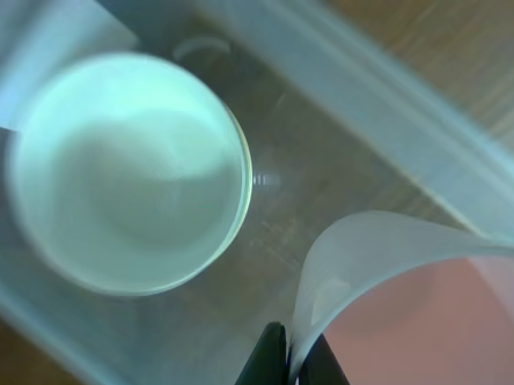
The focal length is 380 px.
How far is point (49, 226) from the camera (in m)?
0.198
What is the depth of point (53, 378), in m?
0.278
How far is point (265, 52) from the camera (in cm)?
25.4
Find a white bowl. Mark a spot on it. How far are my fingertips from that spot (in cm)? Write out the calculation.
Where the fingertips would meet: at (293, 341), depth ≈ 9.5 cm
White bowl: at (129, 163), depth ≈ 22.1 cm
Forward = object depth - fingertip depth = 22.1 - 9.5 = 12.6 cm
Right of the fingertips ≈ -9.9 cm
Down from the fingertips ≈ -6.0 cm
Straight-line distance = sqrt(forward^2 + right^2 + down^2) = sqrt(12.6^2 + (-9.9)^2 + (-6.0)^2) = 17.1 cm
